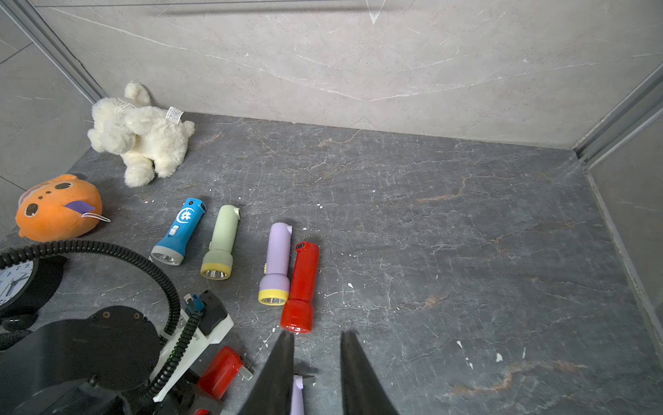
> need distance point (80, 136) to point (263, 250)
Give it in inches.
25.9 inches
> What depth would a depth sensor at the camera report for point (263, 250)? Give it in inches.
16.1 inches
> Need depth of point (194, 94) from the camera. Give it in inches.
23.1 inches
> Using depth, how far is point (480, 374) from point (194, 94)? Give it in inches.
29.8 inches
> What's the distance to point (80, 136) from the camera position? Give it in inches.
25.2 inches
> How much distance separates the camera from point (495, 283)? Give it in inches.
13.7 inches
